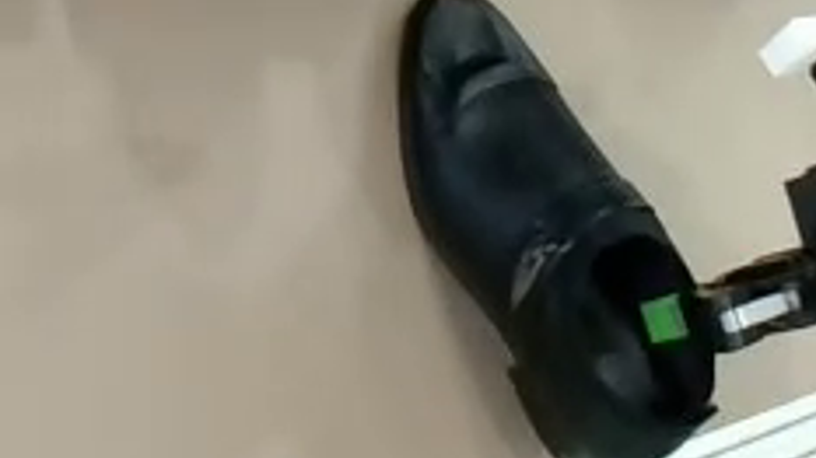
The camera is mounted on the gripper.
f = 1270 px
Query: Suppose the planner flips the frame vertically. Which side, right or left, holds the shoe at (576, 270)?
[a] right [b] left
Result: a
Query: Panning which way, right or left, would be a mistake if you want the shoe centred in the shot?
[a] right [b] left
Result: b
